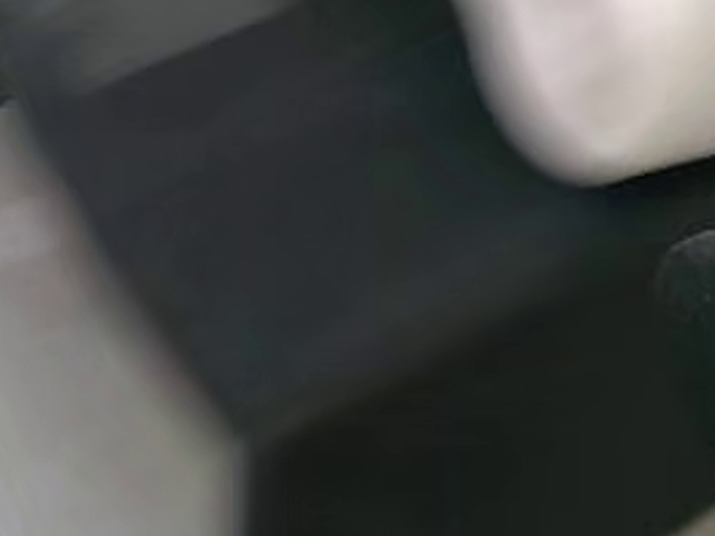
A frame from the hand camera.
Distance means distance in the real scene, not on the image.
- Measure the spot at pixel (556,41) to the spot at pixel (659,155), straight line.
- 29 millimetres
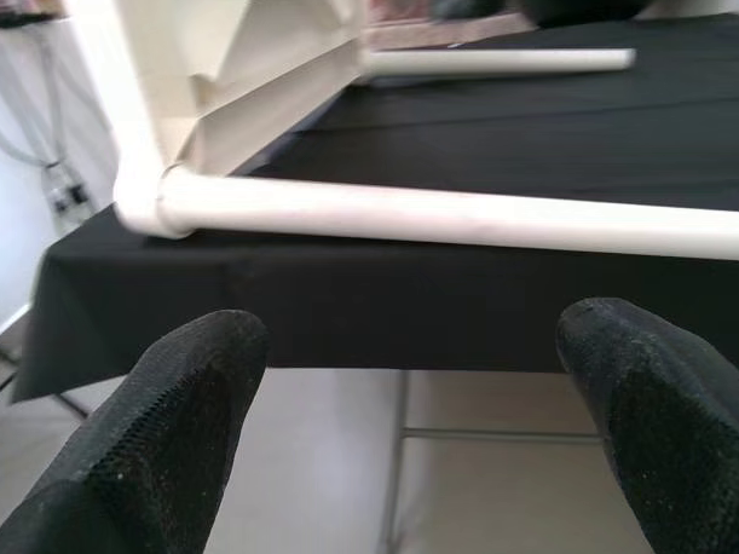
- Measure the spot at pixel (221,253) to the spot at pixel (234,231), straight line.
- 17 millimetres
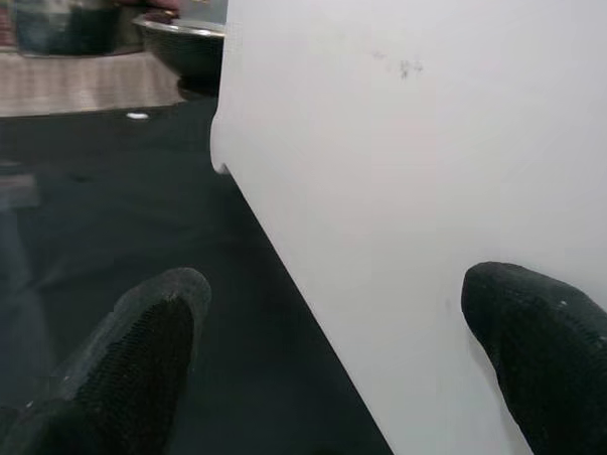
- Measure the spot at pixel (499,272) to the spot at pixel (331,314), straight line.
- 114 millimetres
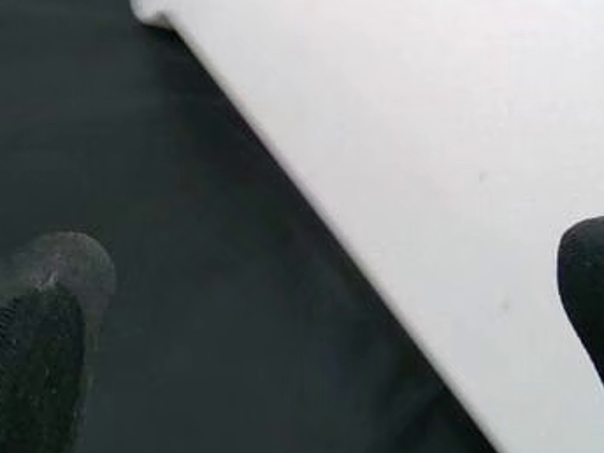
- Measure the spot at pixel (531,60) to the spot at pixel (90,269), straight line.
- 235 millimetres
